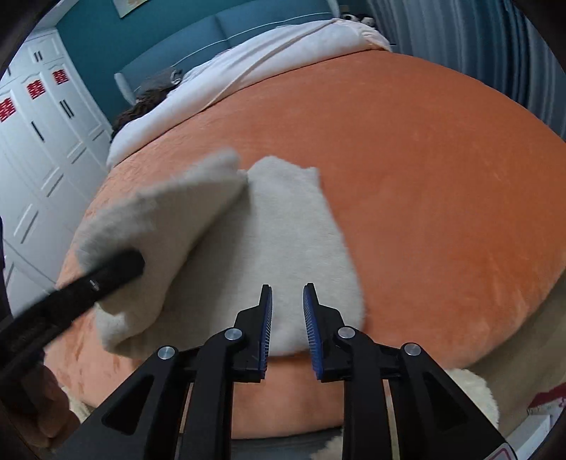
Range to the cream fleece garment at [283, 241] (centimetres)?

22 centimetres

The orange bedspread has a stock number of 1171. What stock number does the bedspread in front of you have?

1171

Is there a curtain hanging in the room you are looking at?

Yes, a curtain hangs at the upper right.

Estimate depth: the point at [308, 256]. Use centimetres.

20 centimetres

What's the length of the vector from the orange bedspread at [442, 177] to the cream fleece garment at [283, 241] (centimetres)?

23 centimetres

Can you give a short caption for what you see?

Robot grippers handling a pale garment on a bed

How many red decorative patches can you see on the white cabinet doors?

There are three red patches on the white cabinet doors.

